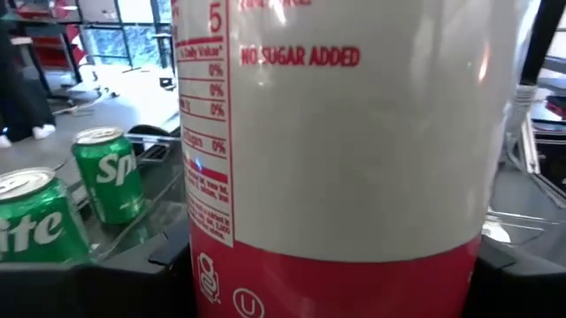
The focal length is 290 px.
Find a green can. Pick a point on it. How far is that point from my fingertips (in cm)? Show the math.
Where the fingertips would meet: at (312, 211), depth ~ 11.0 cm
Green can: at (103, 150), depth ~ 34.1 cm
Forward = object depth - fingertip depth = 34.1 - 11.0 = 23.1 cm
Right of the fingertips ~ -22.9 cm
Down from the fingertips ~ -3.2 cm
Straight-line distance = sqrt(forward**2 + right**2 + down**2) = sqrt(23.1**2 + (-22.9)**2 + (-3.2)**2) = 32.7 cm
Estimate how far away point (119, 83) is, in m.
3.798
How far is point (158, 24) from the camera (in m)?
3.597
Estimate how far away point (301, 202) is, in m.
0.048
